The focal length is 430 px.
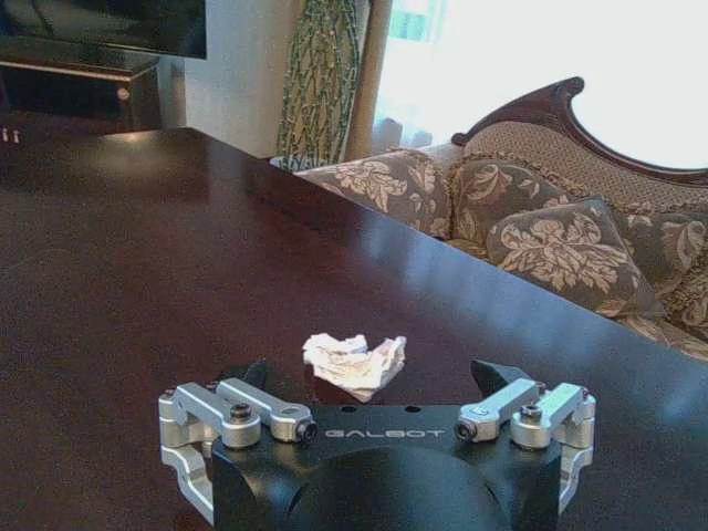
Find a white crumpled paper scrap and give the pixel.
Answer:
(354, 363)

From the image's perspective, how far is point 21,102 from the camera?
5.873 feet

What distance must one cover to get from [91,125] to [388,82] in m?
1.52

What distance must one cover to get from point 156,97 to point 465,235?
1.68m

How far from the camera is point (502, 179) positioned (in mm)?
1276

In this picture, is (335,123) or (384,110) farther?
(384,110)

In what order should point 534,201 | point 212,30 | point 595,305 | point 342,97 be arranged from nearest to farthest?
1. point 595,305
2. point 534,201
3. point 342,97
4. point 212,30

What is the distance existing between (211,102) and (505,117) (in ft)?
5.24

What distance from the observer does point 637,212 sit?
114.4 cm

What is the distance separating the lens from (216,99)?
2353 millimetres

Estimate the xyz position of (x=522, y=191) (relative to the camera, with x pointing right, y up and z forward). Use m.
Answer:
(0.502, 0.222, 1.251)

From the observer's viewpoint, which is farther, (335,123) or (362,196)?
(335,123)

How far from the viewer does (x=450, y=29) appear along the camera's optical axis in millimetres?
2114

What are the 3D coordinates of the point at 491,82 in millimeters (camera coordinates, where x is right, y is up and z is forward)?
(676, 885, 2045)

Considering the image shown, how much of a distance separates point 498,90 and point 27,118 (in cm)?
208.2

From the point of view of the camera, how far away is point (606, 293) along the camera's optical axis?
3.192 feet

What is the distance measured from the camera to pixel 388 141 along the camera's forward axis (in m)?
2.54

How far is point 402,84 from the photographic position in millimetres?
2389
